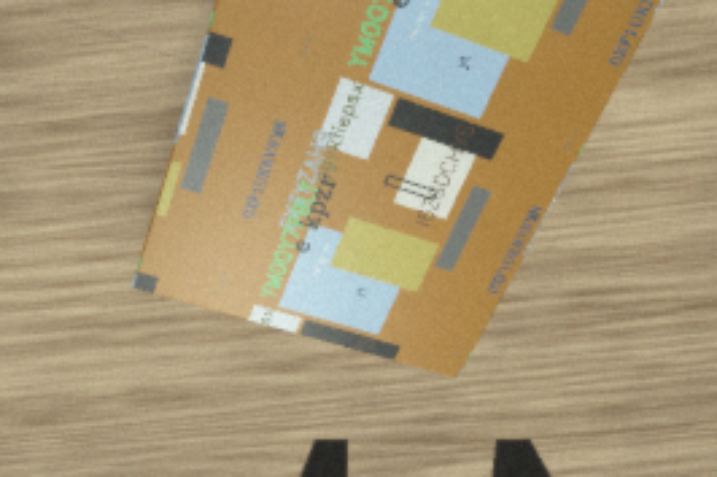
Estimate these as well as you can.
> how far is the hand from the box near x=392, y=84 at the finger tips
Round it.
roughly 12 centimetres
